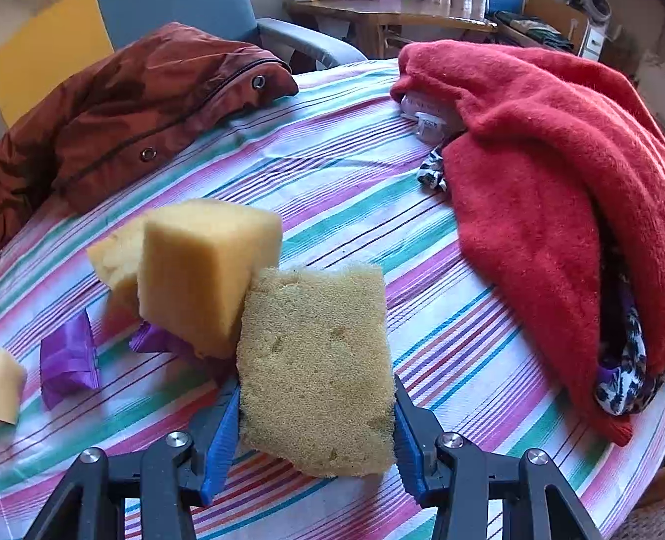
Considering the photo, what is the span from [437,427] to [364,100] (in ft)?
1.00

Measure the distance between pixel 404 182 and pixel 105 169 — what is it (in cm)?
27.1

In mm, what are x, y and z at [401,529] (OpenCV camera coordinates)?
(34, 117, 99)

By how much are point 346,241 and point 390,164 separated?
0.283 ft

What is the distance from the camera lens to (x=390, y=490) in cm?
11.1

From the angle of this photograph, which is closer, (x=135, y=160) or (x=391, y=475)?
(x=391, y=475)

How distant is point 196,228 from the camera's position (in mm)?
100

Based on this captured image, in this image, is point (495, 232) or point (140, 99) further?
point (140, 99)

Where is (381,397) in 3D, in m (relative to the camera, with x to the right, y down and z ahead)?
(0.017, 0.043, 0.097)

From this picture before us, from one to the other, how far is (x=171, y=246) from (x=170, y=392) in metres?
0.09

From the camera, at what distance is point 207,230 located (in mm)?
101

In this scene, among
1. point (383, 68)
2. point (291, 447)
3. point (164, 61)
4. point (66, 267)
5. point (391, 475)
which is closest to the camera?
point (291, 447)

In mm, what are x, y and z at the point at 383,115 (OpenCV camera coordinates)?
(51, -153, 271)

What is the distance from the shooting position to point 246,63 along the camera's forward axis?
0.24 metres

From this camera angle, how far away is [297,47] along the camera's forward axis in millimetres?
489

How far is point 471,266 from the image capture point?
0.18 m

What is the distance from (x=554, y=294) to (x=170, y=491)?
0.17 meters

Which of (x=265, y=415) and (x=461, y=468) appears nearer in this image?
(x=461, y=468)

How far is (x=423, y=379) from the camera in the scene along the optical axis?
0.14 m

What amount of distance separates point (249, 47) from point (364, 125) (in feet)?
0.59

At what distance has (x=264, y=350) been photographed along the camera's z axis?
10.6 centimetres

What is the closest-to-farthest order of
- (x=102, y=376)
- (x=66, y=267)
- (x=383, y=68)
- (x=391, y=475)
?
(x=391, y=475), (x=102, y=376), (x=66, y=267), (x=383, y=68)

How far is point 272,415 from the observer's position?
96mm
